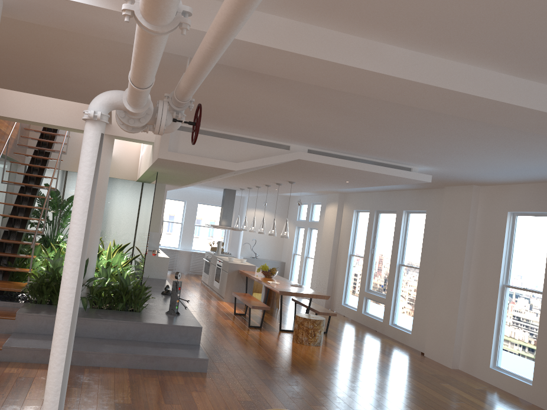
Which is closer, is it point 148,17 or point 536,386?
point 148,17

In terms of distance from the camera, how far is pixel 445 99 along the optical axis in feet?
10.9

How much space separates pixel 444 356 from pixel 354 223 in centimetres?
434

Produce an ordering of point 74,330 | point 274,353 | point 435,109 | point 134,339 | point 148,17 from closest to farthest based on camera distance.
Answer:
point 148,17 → point 74,330 → point 435,109 → point 134,339 → point 274,353

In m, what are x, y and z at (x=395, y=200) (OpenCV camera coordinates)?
(2.33, -0.09, 10.09)

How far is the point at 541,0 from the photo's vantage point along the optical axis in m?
2.28

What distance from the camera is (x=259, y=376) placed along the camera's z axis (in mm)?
5884

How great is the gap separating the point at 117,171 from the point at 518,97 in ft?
29.0

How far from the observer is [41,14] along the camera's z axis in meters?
2.74

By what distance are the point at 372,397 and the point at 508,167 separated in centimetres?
296

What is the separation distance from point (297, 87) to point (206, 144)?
238 cm

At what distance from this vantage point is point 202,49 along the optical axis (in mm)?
2259

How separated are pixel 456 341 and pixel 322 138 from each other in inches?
157

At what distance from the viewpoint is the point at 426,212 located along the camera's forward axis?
9229mm

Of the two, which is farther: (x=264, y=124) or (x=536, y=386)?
(x=536, y=386)

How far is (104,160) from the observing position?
6.62 metres

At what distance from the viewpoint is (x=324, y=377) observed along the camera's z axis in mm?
6220

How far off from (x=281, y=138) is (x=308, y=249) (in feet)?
27.9

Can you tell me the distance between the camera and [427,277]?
874 centimetres

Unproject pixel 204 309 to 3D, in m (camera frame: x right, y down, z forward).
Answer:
(-1.30, 1.96, 9.78)

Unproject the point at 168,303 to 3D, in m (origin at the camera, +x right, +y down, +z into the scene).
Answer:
(-1.55, 1.45, 7.68)

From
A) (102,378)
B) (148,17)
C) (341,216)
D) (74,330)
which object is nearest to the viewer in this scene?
(148,17)
